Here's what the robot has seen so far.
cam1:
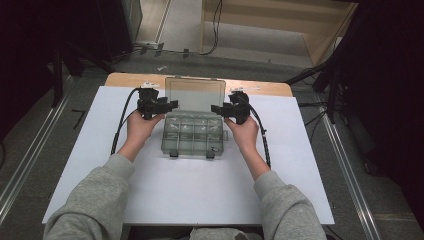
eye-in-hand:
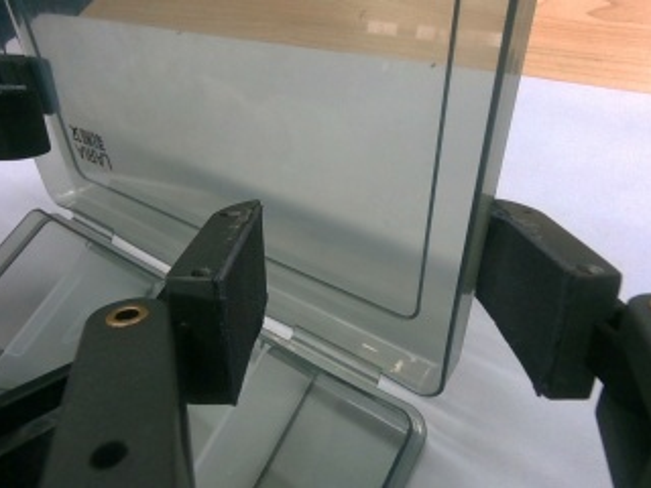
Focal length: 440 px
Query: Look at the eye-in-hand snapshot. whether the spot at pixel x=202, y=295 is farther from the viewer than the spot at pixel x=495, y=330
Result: No.
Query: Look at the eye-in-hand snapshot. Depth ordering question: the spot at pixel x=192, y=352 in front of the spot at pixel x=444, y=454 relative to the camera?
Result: Yes.
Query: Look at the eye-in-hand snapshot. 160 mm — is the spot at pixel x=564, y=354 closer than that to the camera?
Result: Yes.
